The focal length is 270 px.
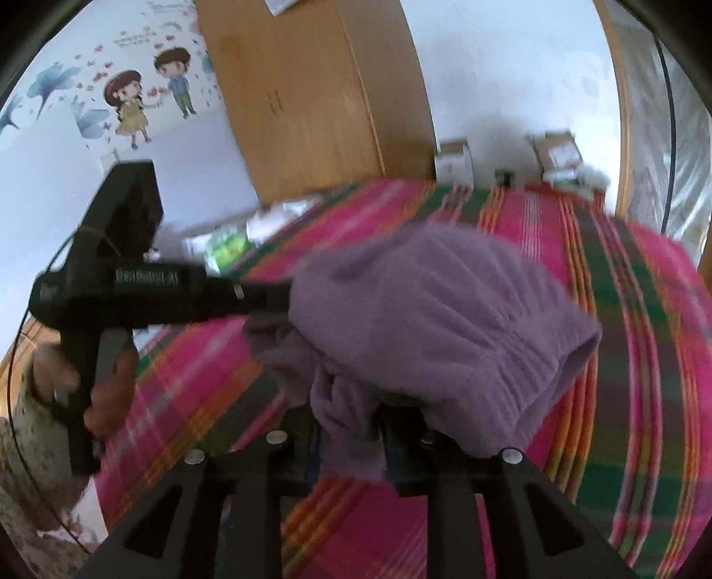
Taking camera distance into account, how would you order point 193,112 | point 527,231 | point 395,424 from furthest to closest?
point 193,112, point 527,231, point 395,424

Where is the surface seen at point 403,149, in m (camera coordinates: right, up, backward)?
(0.201, 0.658, -0.954)

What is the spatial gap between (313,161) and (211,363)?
1.006 meters

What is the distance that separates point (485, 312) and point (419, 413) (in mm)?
49

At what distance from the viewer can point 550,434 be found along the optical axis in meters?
0.132

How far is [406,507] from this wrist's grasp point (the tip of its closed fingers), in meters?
0.083

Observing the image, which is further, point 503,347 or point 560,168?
point 560,168

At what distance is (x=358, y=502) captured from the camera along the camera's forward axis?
0.458 ft

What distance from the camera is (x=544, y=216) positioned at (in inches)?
13.05

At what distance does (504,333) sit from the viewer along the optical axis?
102mm

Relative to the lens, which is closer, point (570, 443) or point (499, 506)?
point (499, 506)

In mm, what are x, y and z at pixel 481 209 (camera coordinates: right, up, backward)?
(206, 167, -384)

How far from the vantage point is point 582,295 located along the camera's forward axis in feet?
0.674

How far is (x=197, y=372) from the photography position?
0.261 meters

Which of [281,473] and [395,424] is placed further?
[395,424]

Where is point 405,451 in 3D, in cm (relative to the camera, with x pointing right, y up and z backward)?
(1.6, -4.2, -7.5)

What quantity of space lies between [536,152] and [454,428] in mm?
1281

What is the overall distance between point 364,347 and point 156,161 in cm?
140.7

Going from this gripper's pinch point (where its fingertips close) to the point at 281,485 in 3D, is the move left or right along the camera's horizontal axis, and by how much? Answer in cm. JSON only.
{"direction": "left", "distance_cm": 2.2}

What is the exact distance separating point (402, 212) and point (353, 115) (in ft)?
2.048

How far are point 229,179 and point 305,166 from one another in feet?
1.636

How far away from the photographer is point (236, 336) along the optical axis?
0.955 ft

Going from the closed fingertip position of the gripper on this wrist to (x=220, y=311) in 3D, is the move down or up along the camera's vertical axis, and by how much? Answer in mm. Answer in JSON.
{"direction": "up", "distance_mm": 37}

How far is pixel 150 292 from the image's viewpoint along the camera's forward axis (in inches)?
4.11

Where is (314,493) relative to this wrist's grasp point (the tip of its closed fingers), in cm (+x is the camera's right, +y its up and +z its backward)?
(-2.6, -8.0, -2.0)

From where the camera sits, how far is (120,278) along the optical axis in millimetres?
95

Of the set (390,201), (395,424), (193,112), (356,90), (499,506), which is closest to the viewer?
(499,506)
